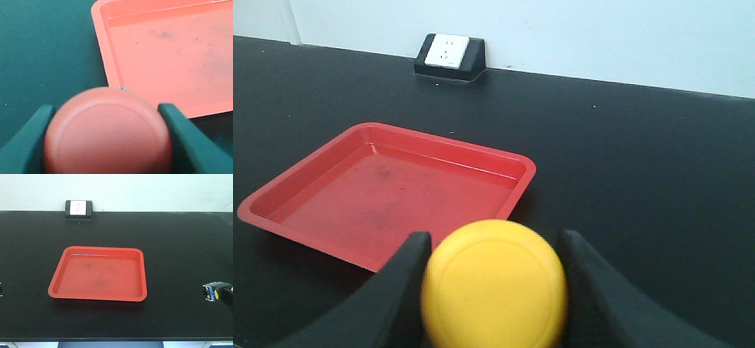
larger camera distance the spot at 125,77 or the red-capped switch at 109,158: spot at 125,77
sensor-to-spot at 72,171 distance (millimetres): 97
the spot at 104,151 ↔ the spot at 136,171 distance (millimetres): 11
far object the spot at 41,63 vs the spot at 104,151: spot at 41,63
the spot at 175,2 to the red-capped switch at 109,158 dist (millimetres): 498
